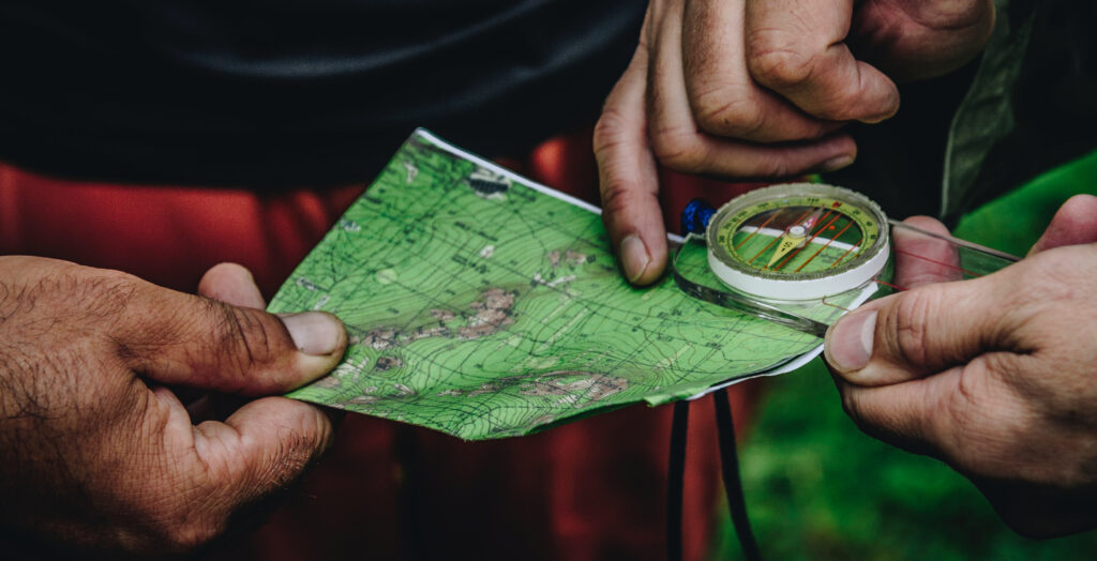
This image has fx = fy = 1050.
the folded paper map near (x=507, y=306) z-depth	14.7 in
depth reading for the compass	14.0 in
